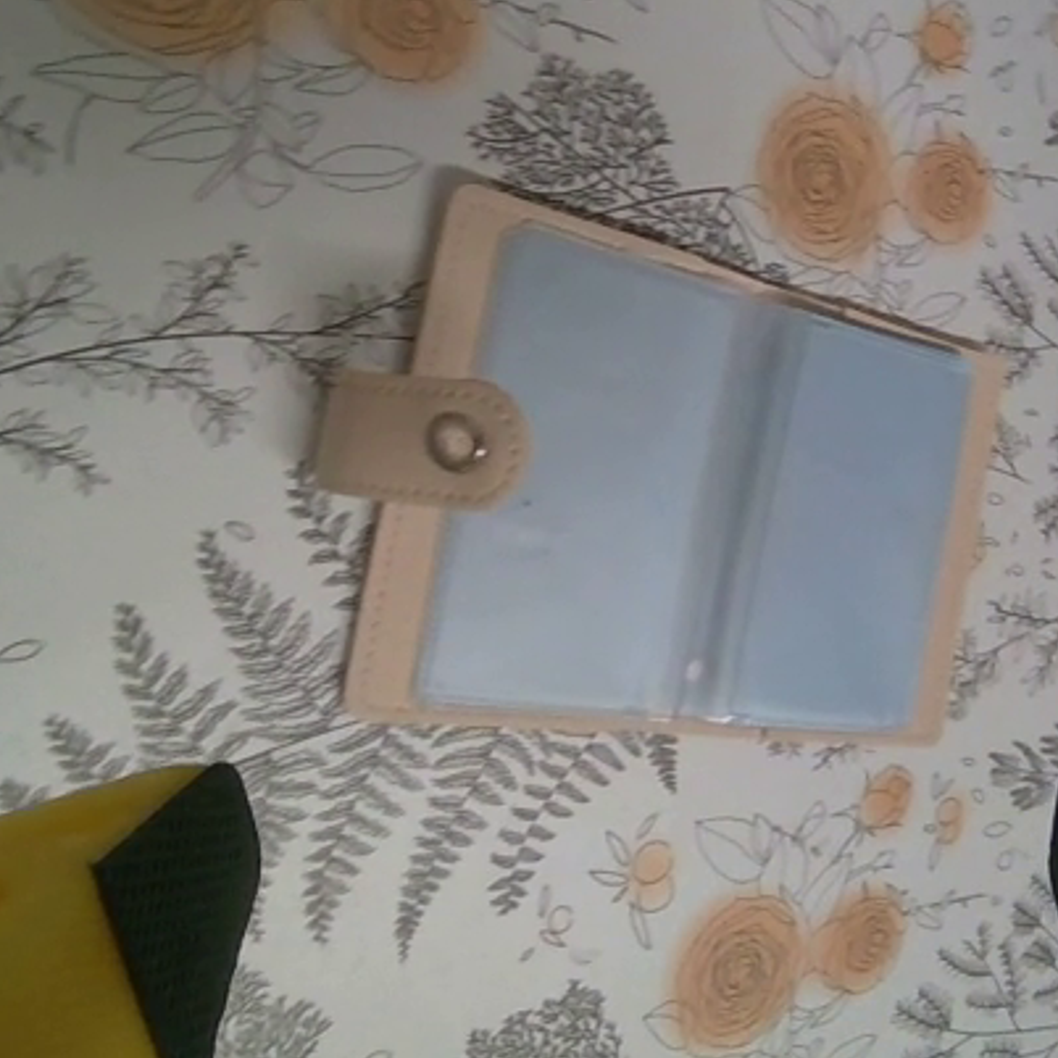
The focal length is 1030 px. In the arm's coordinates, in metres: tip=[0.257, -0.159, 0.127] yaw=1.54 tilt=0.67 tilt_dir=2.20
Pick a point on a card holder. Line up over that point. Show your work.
Card holder: at (709, 530)
Spot straight below the gripper: (322, 590)
Error right in the picture: about 0.082 m
Error up in the picture: about 0.005 m
Picture right, in the arm's axes = (cos(yaw), sin(yaw)) = (cos(1.54), sin(1.54)) = (0.031, 1.000)
Picture up, in the arm's axes = (-sin(yaw), cos(yaw)) = (-1.000, 0.031)
Move = error right * picture right + error up * picture up = 0.082 * (0.031, 1.000) + 0.005 * (-1.000, 0.031) = (-0.002, 0.082) m
Goal = tip + move = (0.257, -0.159) + (-0.002, 0.082) = (0.255, -0.077) m
Distance to move = sqrt((-0.002)^2 + 0.082^2) = 0.082 m
Lined up already (within 0.02 m)? 0.082 >= 0.02, so no
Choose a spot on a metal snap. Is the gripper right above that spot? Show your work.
Metal snap: at (456, 446)
Spot straight below the gripper: (322, 590)
Error right in the picture: about 0.015 m
Error up in the picture: about 0.028 m
Picture right, in the arm's axes = (cos(yaw), sin(yaw)) = (cos(1.54), sin(1.54)) = (0.031, 1.000)
Picture up, in the arm's axes = (-sin(yaw), cos(yaw)) = (-1.000, 0.031)
Move = error right * picture right + error up * picture up = 0.015 * (0.031, 1.000) + 0.028 * (-1.000, 0.031) = (-0.028, 0.016) m
Goal = tip + move = (0.257, -0.159) + (-0.028, 0.016) = (0.229, -0.143) m
Distance to move = sqrt((-0.028)^2 + 0.016^2) = 0.032 m
Lined up (within 0.02 m)? 0.032 >= 0.02, so no
